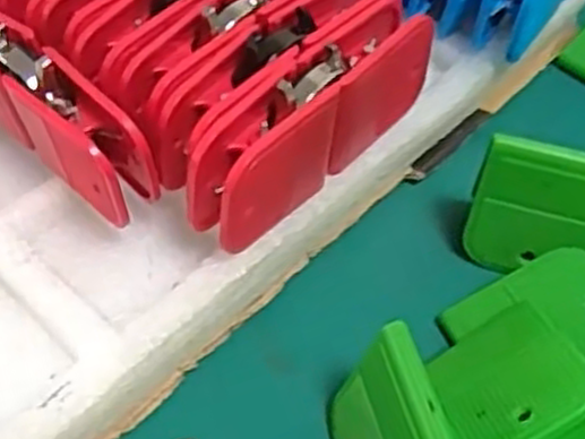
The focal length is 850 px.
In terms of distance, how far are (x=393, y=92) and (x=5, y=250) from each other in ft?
0.495

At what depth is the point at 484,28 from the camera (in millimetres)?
369

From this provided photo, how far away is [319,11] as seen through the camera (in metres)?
0.315

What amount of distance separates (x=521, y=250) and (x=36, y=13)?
0.200 m

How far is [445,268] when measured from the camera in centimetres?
34.3

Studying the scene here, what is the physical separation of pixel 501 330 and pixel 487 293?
0.020 metres

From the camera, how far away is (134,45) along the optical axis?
292 mm

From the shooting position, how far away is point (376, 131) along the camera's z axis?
13.06 inches

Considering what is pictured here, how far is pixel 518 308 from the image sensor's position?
0.303 metres

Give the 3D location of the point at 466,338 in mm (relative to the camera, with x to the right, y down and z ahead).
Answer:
(57, 40, 306)

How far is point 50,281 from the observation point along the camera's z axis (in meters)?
0.284

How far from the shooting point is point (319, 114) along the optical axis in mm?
280

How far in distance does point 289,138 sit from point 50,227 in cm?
9.9

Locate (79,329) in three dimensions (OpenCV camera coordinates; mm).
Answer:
(-70, 36, 275)

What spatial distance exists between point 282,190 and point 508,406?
95 millimetres

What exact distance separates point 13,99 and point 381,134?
5.54 inches

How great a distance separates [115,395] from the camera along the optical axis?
10.52 inches

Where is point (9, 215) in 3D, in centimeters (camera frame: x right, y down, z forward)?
(-10.2, -0.1, 29.7)
